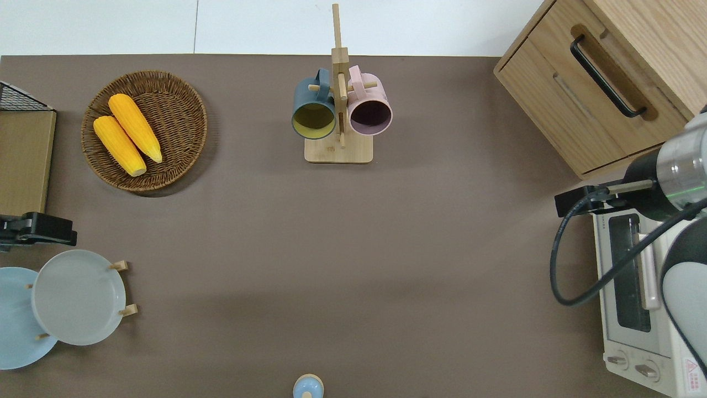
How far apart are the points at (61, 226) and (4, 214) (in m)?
0.056
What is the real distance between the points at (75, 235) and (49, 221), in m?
0.072
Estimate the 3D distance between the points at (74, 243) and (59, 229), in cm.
5.5
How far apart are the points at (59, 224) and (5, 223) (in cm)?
5.5
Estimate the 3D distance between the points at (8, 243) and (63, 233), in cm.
5.3
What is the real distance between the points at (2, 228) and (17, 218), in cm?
2.1
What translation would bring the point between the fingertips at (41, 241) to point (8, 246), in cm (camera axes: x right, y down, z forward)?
-4.2, 0.6, -0.4
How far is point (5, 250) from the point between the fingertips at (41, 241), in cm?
4.3
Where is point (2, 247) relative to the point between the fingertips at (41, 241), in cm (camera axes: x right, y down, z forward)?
-4.1, 0.7, -1.4
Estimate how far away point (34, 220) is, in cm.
44.6
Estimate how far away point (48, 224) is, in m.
0.465
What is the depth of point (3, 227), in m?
0.437
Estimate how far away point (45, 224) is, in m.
0.458
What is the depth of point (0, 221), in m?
0.434
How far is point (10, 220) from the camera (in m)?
0.447
